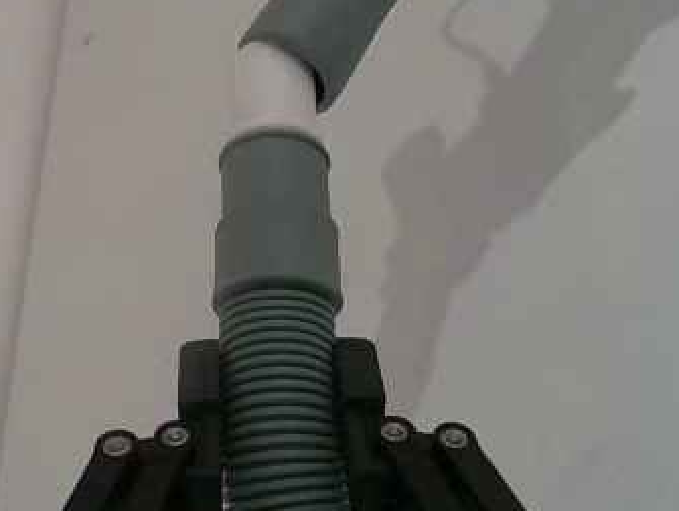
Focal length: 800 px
Question: From the camera's viewpoint, is pixel 359,323 closer in than pixel 463,418? True or false?
Answer: false

Question: Given pixel 459,144 and pixel 453,499, return the one closer to the camera. Answer in a sentence.
Answer: Looking at pixel 459,144 and pixel 453,499, the camera sits closer to pixel 453,499.

Question: Is pixel 159,293 at a shallower depth than pixel 246,372? True or false?
Answer: false

Question: How far into the scene is pixel 521,207, counting from the camera? Answer in a sentence.
Answer: Pixel 521,207 lies at roughly 0.285 m from the camera.

